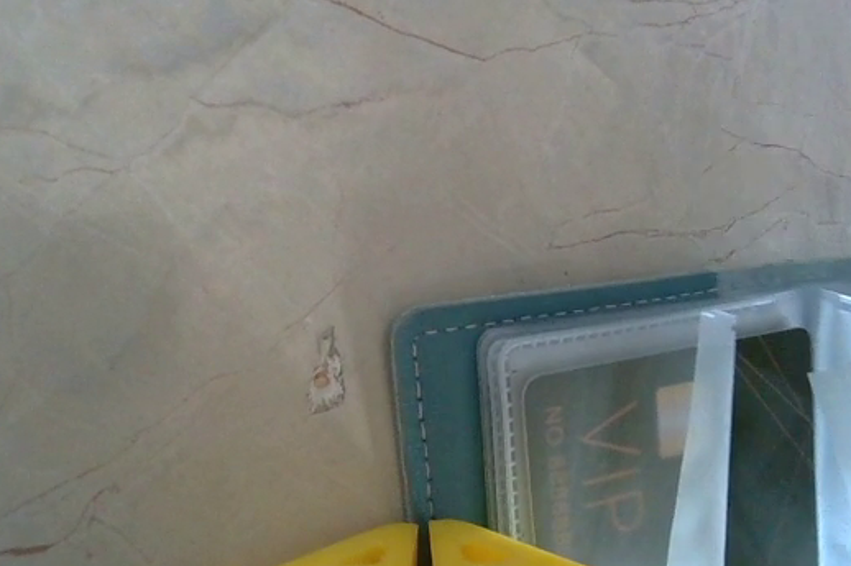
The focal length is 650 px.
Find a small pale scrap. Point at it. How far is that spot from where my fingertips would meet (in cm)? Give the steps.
Where the fingertips would meet: at (421, 554), depth ≈ 9.3 cm
Small pale scrap: at (329, 383), depth ≈ 8.8 cm
Ahead = object depth - fingertip depth = 8.8 - 9.3 = -0.5 cm
Right of the fingertips ≈ -1.3 cm
Down from the fingertips ≈ -2.5 cm
Distance = √(ahead² + right² + down²) = √((-0.5)² + (-1.3)² + (-2.5)²) = 2.9 cm
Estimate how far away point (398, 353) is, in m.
0.09
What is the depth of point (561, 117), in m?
0.11
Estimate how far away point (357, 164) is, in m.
0.09
